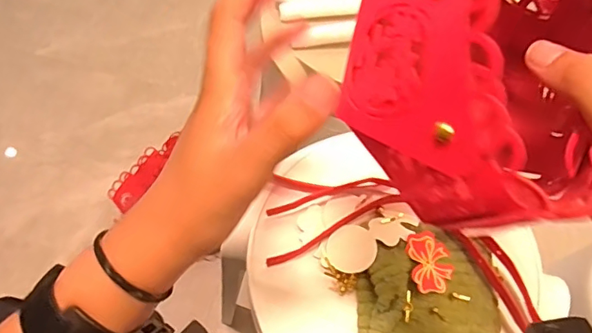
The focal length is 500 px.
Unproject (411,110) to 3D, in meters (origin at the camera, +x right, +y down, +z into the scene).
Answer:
(0.046, -0.022, 0.200)

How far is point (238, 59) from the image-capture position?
240 millimetres

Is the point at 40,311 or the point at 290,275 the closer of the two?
the point at 40,311

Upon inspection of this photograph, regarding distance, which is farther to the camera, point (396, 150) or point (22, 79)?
point (22, 79)

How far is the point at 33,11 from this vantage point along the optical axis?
107.0cm

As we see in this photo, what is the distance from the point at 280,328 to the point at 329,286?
5.2 centimetres

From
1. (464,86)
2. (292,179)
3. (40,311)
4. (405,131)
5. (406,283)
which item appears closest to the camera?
(464,86)

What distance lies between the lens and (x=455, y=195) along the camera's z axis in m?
0.21

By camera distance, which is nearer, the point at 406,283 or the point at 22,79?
the point at 406,283

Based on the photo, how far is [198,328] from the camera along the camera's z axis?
27.9 centimetres

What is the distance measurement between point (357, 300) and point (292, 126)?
255 mm

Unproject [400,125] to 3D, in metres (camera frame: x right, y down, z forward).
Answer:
(0.043, -0.017, 0.206)

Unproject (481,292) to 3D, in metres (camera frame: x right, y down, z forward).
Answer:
(0.154, 0.104, 0.418)

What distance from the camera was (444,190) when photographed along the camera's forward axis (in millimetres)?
211

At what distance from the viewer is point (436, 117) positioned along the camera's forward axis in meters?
0.19

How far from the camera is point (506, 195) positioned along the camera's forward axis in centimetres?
18.9

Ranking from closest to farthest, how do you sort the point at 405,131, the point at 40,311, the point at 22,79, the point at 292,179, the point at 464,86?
the point at 464,86 < the point at 405,131 < the point at 40,311 < the point at 292,179 < the point at 22,79

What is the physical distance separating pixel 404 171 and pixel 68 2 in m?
1.10

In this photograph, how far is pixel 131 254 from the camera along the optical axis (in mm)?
235

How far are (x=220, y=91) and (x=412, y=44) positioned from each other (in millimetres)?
89

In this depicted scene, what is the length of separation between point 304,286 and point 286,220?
5.9 centimetres

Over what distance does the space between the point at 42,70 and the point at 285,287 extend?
0.82m

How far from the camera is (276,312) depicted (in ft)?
1.35
